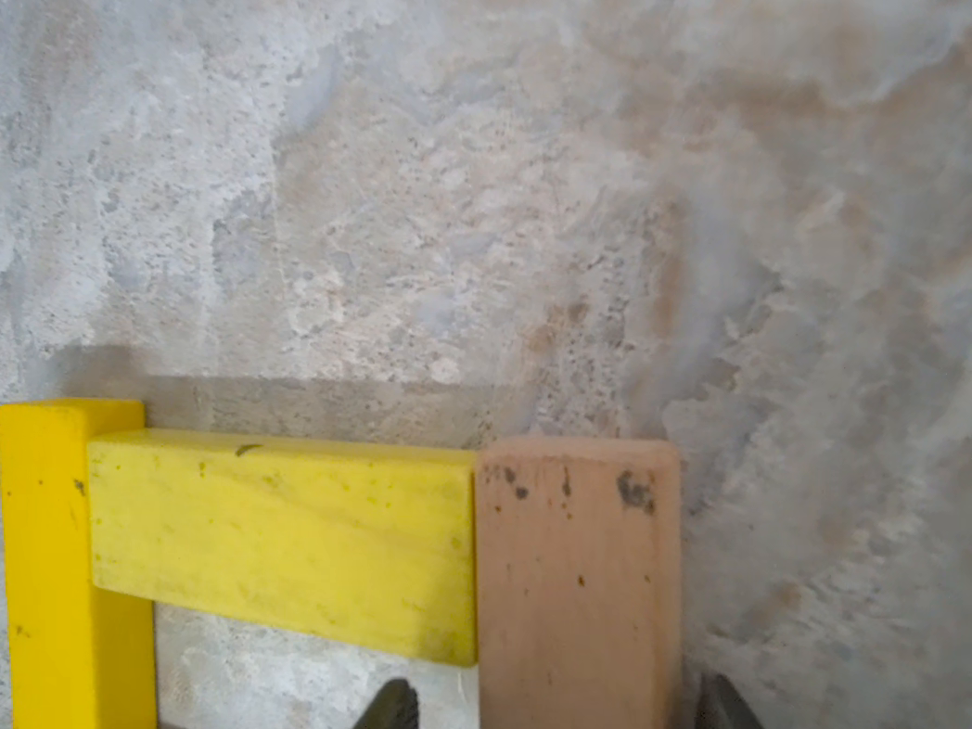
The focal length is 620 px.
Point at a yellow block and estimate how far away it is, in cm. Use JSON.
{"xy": [77, 630], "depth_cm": 13.3}
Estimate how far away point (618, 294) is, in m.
0.10
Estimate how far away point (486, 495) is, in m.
0.09
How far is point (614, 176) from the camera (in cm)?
9.8
